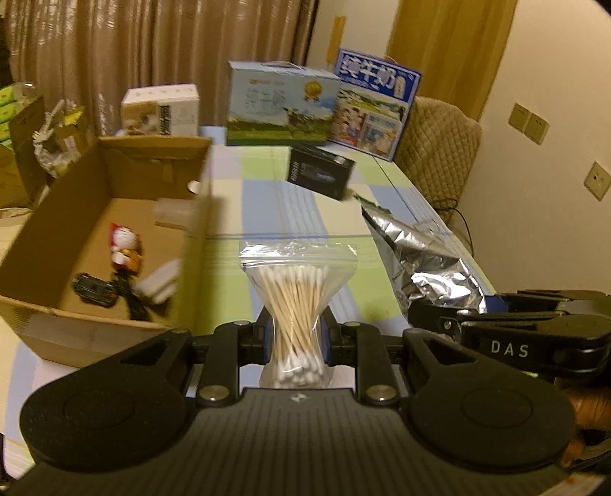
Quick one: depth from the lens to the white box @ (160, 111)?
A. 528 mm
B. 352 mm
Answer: A
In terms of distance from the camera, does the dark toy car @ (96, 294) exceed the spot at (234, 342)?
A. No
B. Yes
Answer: B
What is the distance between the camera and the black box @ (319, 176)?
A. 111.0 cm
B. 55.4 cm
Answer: B
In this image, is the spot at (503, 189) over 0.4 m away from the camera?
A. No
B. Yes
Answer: B
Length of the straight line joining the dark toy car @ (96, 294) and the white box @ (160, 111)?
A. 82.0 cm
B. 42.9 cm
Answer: B
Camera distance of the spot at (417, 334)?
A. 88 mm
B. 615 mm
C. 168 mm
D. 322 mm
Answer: A
